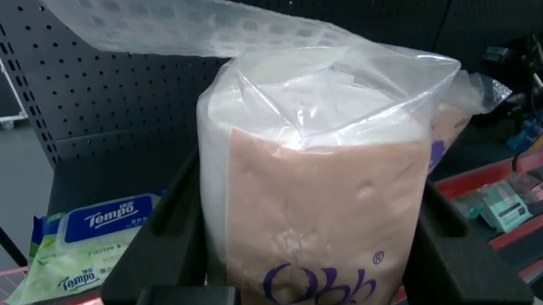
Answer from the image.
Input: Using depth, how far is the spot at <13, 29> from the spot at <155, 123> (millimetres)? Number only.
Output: 248
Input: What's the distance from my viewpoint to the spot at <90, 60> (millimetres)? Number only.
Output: 502
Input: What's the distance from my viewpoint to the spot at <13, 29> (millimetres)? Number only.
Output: 448
